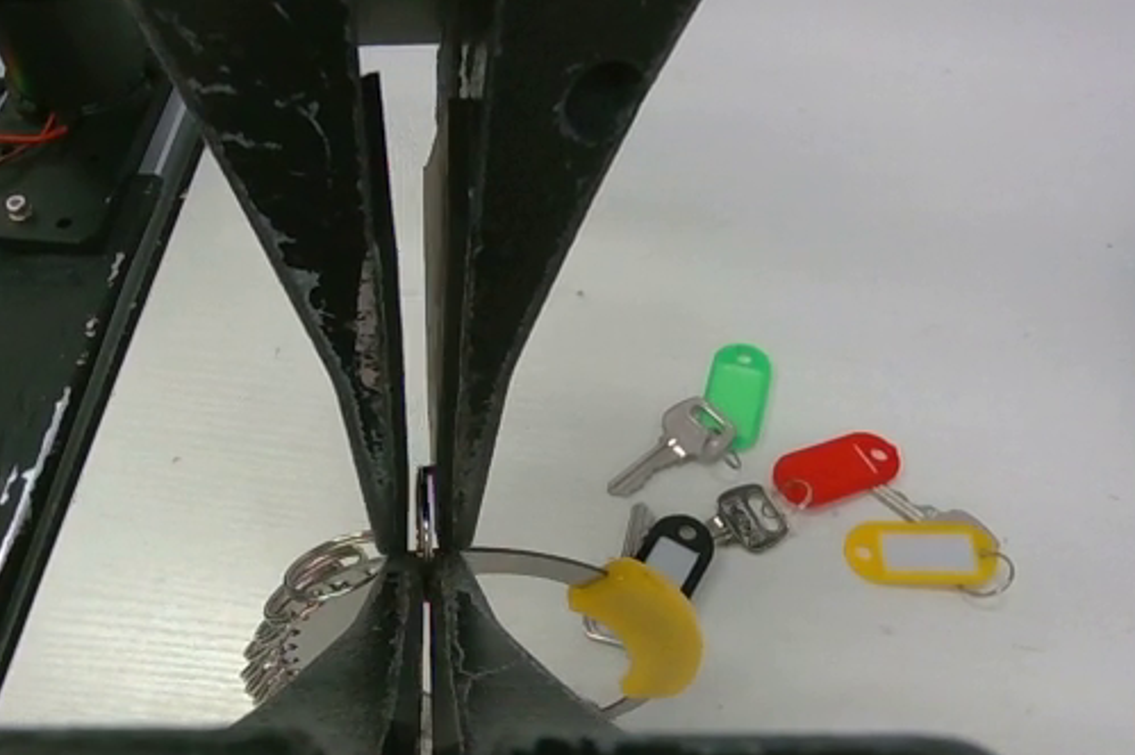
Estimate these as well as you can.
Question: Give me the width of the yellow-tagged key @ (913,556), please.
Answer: 0.021 m

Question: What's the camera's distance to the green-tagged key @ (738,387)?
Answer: 0.330 m

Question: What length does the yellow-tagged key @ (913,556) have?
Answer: 0.049 m

